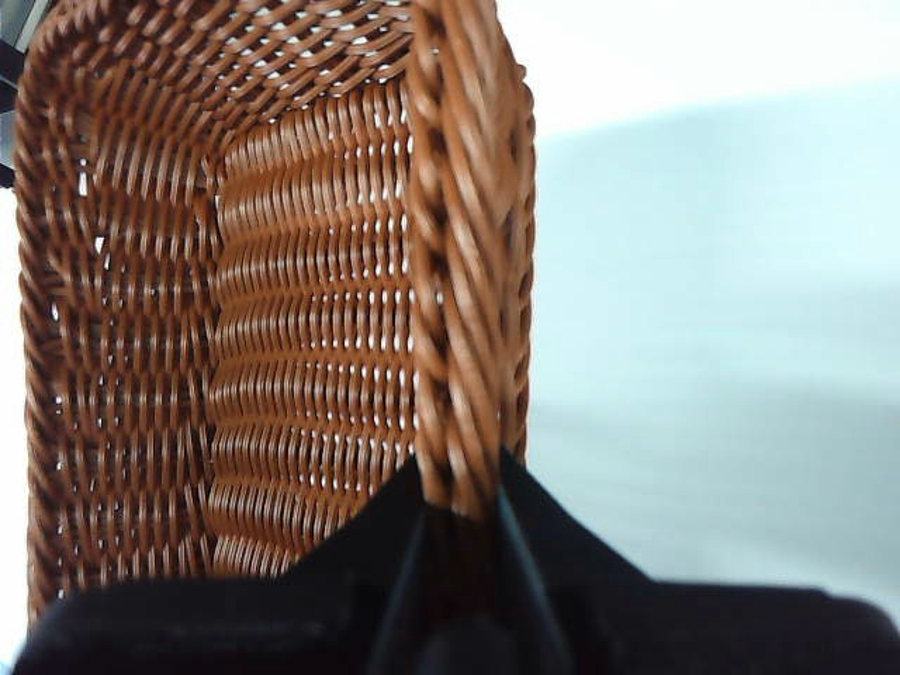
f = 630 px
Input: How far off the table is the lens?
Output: The camera is at 29.2 cm.
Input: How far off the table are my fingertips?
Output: The tips are 17.7 cm up.
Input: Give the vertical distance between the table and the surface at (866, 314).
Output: Its height is 0.0 cm.
